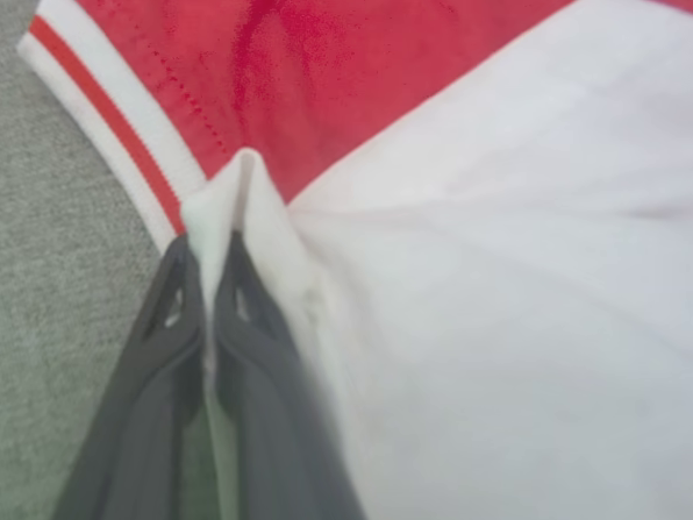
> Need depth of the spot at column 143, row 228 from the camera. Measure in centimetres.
approx. 9.9 centimetres
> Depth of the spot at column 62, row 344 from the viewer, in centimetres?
approx. 8.9 centimetres
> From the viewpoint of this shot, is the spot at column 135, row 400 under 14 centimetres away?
yes
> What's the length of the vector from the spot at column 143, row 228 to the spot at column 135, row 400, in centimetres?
approx. 4.1 centimetres
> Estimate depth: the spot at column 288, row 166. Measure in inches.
approx. 4.4 inches
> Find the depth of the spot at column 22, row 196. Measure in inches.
approx. 3.8 inches
